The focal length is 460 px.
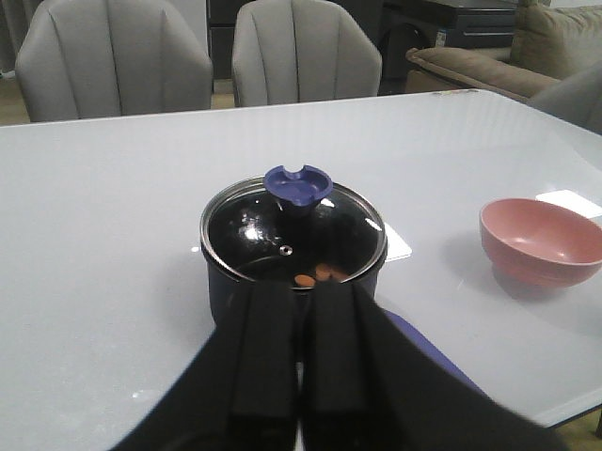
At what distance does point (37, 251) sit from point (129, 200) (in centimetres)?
13.5

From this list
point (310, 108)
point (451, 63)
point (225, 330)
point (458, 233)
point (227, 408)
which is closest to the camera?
point (227, 408)

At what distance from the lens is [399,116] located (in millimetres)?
981

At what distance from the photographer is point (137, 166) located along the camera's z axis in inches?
28.18

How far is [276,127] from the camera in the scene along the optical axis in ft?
2.924

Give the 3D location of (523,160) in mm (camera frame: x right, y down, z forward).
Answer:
(389, -78, 815)

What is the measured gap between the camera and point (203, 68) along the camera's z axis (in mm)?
1270

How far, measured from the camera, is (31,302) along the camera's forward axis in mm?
453

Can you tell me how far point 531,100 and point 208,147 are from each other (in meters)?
0.792

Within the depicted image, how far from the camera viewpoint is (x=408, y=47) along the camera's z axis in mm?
2229

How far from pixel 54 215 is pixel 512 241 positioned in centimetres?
56.6

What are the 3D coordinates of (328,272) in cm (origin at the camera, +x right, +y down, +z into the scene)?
(2.2, 5.6, 37.9)

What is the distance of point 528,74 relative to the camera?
159.3 centimetres

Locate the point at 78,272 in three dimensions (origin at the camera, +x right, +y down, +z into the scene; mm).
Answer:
(-238, 72, 495)

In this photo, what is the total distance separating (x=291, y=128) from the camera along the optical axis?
890mm

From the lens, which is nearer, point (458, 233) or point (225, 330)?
point (225, 330)

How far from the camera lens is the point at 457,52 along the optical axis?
1837 millimetres

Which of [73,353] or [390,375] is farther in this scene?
[73,353]

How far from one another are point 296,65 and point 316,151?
743 mm

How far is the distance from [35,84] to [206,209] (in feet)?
3.075

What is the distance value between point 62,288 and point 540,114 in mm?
1008

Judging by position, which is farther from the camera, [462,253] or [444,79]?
[444,79]

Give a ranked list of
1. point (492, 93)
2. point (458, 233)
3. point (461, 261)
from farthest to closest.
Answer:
point (492, 93), point (458, 233), point (461, 261)
